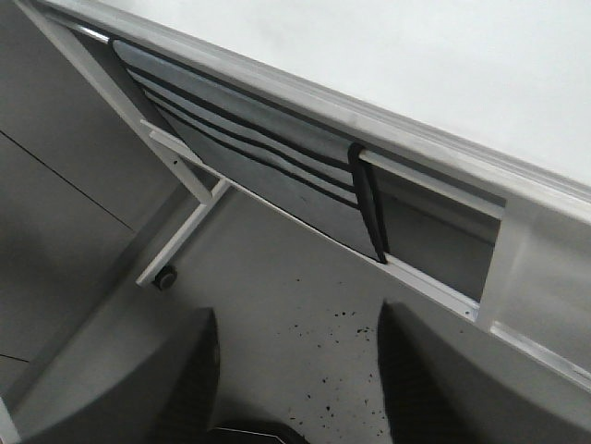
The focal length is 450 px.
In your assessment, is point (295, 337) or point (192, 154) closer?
point (192, 154)

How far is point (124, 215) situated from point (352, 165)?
862mm

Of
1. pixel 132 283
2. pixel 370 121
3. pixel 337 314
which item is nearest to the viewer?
pixel 370 121

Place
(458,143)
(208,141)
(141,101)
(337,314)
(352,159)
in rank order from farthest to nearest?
1. (337,314)
2. (141,101)
3. (208,141)
4. (352,159)
5. (458,143)

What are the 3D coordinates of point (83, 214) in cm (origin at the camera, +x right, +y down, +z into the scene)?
(-49.5, 0.5, 104.6)

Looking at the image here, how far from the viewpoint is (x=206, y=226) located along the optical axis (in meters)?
1.282

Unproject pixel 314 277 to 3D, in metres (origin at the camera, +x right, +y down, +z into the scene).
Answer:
(0.039, 0.166, 1.140)

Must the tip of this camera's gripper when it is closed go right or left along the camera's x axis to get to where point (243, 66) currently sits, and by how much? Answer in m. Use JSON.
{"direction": "left", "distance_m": 0.044}

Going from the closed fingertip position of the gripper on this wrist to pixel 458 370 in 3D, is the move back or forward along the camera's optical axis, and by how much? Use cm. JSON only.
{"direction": "back", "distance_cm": 3.6}

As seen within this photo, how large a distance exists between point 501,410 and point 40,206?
3.447 feet

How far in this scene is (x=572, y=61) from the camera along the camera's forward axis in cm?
21.4

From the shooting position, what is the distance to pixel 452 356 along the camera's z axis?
86 mm

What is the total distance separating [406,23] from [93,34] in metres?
0.513

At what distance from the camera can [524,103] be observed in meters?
0.237

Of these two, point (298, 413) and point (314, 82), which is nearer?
point (314, 82)

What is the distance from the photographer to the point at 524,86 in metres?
0.233

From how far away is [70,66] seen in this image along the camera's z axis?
2.819 feet

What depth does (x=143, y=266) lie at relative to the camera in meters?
1.253

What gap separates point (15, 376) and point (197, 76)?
98.7 cm

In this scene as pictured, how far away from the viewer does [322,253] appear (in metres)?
1.163

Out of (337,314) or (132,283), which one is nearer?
(337,314)

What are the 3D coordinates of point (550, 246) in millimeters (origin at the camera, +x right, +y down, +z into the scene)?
(198, 27, 358)

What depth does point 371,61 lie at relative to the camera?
0.928 ft

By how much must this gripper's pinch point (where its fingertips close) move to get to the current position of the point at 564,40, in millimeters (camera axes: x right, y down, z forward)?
(123, -112, 95)

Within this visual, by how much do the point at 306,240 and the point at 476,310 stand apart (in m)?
0.637

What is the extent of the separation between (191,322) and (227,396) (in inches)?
41.39

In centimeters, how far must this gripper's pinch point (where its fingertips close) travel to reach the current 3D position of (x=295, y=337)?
100.5
